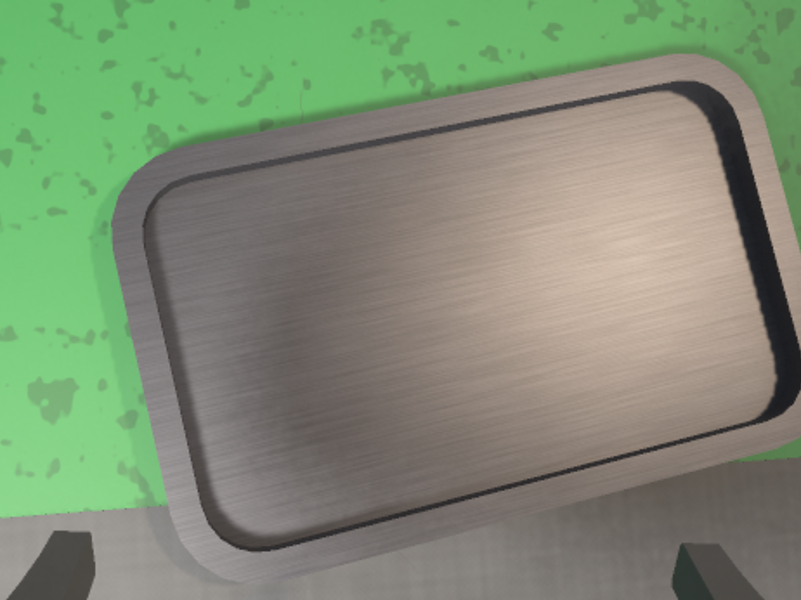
How far laterally do the gripper fingers have to travel to be aligned with the tray at [463, 311]? Tell me briefly.
=> It comes to 1.1 in to the right.
How far laterally do the gripper fingers have to travel to be aligned with the point at [484, 429]? Tell me briefly.
=> It comes to 1.3 in to the right.
How far laterally do the gripper fingers have to travel to be aligned with the point at [430, 250]? Tell me briefly.
=> It comes to 0.7 in to the right.
Determine whether the gripper is lined up with the point at [356, 508] to a tolerance of 1 in.
=> No.
